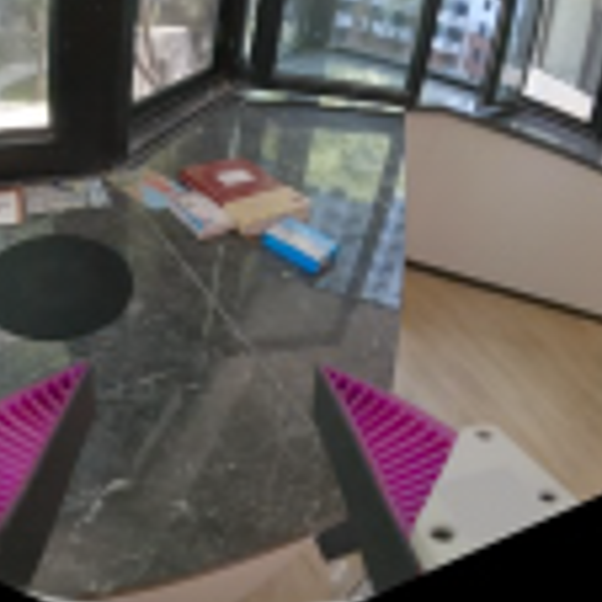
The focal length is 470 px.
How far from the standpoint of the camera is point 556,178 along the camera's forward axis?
1.940m

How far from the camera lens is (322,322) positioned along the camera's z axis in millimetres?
641

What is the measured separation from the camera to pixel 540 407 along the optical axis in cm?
178.8

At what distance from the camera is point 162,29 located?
0.918 meters

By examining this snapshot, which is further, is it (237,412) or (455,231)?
(455,231)

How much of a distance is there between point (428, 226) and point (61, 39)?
1.877 metres

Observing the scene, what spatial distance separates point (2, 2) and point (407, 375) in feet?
5.722

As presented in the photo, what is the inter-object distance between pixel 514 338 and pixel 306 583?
1534 millimetres

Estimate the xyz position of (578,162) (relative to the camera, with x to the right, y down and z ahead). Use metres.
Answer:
(1.373, -0.554, 1.873)

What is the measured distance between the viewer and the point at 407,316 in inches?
81.22

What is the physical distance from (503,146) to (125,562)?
208.2cm

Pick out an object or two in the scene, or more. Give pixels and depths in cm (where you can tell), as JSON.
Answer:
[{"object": "glass tabletop", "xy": [141, 380]}, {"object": "round dark mat", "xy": [55, 279], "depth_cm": 57.0}]

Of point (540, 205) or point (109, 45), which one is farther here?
point (540, 205)

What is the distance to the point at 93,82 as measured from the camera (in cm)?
67.6

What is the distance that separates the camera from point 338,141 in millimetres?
1204

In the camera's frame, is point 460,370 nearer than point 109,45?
No

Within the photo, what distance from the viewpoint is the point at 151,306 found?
583mm

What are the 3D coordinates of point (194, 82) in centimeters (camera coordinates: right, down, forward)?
(-29.2, -62.0, 120.1)
